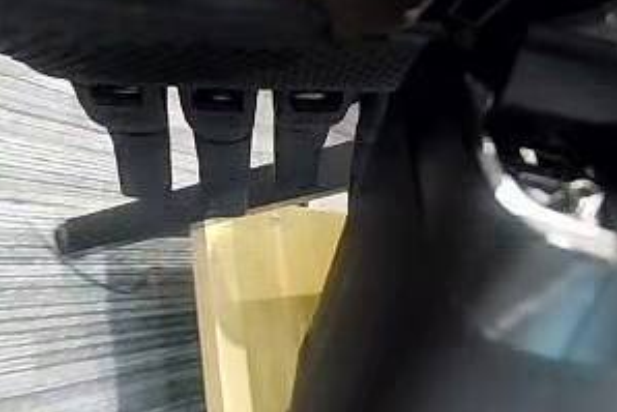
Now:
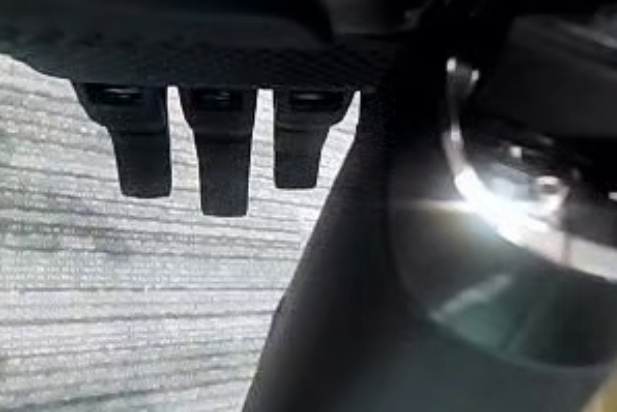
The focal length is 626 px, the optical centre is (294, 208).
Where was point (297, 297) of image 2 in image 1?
on the gripper
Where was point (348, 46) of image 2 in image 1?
on the gripper
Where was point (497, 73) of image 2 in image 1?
on the gripper
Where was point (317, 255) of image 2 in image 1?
on the gripper
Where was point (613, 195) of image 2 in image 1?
on the gripper
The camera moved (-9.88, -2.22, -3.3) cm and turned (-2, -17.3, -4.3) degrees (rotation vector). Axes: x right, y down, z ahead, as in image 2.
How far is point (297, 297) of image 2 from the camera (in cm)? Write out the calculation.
Match in image 1: it moves with the camera, so can't triangulate
Depth ≈ 7.4 cm
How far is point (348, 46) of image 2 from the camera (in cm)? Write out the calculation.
Match in image 1: it moves with the camera, so can't triangulate
Depth ≈ 7.1 cm
